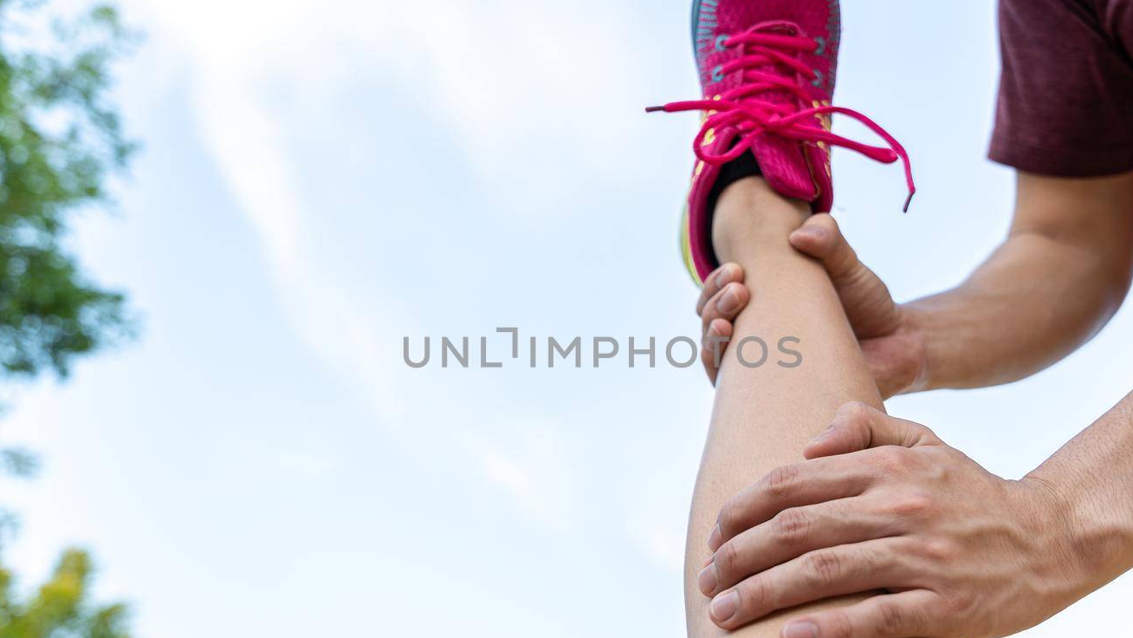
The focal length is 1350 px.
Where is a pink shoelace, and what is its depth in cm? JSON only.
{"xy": [780, 116], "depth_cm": 77.2}
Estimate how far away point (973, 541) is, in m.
0.540
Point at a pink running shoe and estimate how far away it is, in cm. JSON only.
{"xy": [767, 68], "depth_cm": 81.8}
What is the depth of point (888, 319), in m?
0.796
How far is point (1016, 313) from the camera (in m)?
0.859
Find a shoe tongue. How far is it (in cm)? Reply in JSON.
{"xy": [780, 148], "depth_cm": 76.7}
